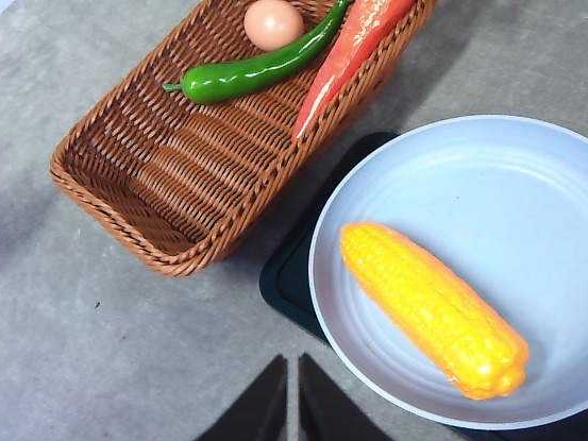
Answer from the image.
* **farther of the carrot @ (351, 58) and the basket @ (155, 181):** the basket
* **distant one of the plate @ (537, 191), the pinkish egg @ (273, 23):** the pinkish egg
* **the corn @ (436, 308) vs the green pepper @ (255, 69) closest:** the corn
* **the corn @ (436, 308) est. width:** 4.4 centimetres
